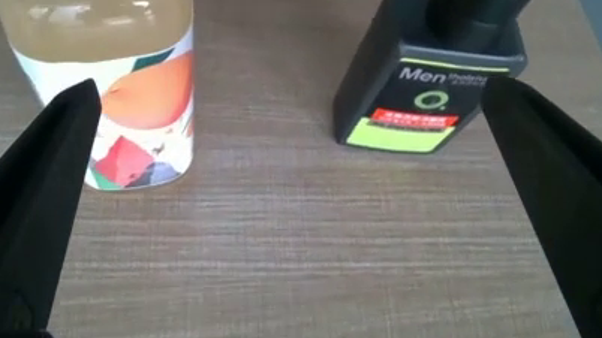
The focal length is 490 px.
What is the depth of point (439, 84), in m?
0.223
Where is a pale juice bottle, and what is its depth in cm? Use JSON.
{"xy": [96, 45], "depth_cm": 16.2}
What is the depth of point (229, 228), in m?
0.265
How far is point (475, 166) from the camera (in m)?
0.301
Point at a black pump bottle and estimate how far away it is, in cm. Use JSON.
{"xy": [423, 53], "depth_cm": 20.7}
